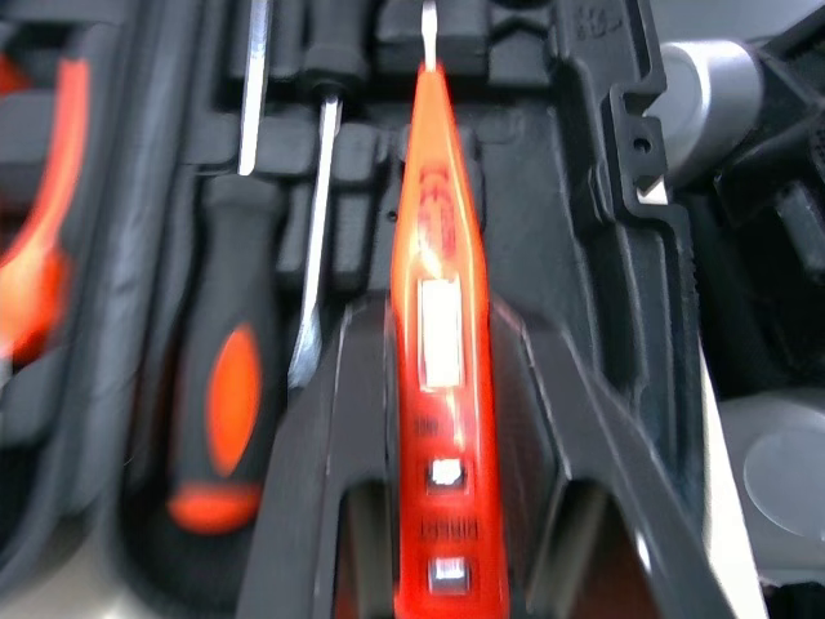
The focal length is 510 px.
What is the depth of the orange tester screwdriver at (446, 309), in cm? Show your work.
True size ≈ 1.7 cm
Endpoints: (392, 310), (488, 309)
Size in the image = √((488 − 392)² + (310 − 309)²) = 96 px
Distance from the camera = focal length × true size / size in the image = 510 × 1.7 / 96 = 9.0 cm
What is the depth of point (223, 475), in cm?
11.2
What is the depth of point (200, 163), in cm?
14.2
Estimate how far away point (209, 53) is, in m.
0.153
